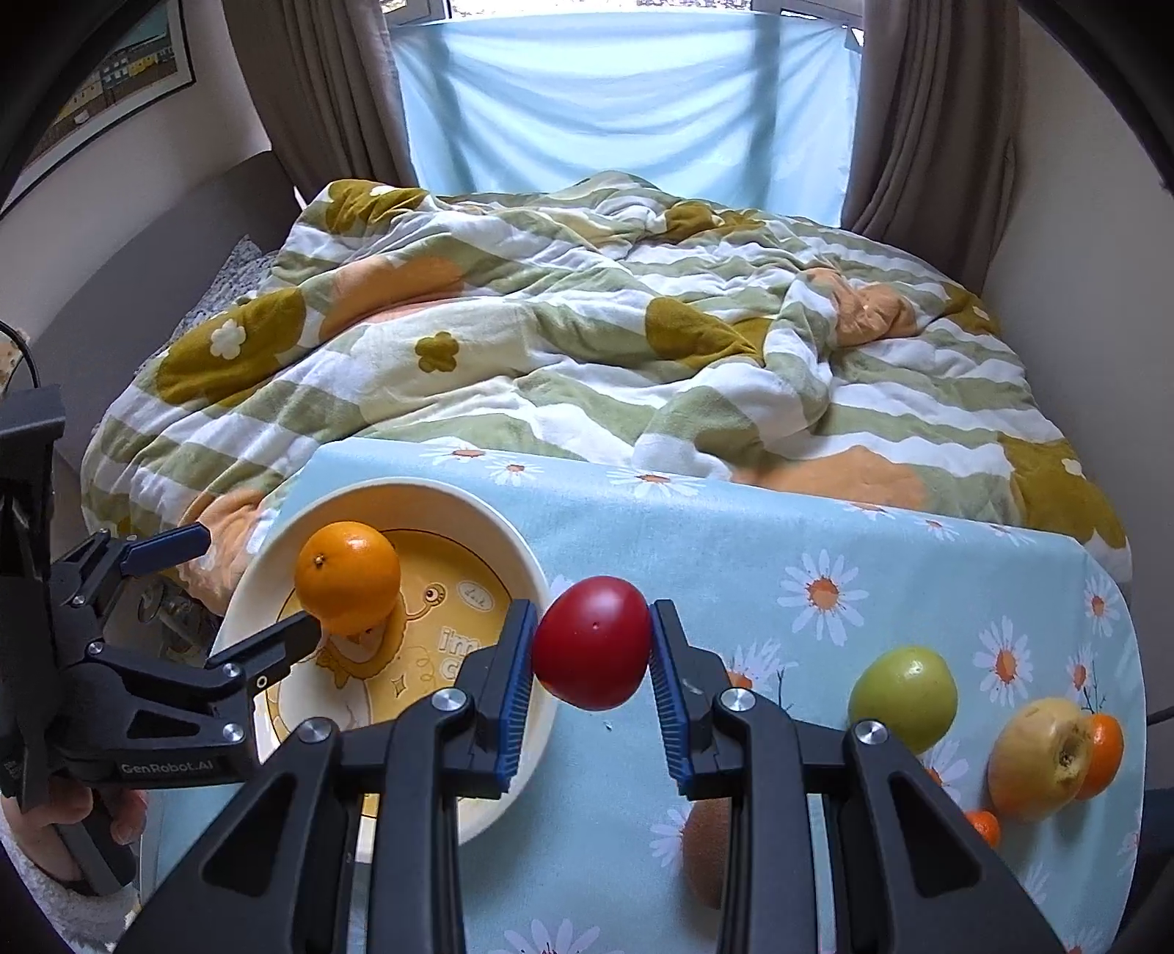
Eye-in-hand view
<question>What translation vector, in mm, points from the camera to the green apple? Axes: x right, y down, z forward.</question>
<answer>(135, 84, 144)</answer>
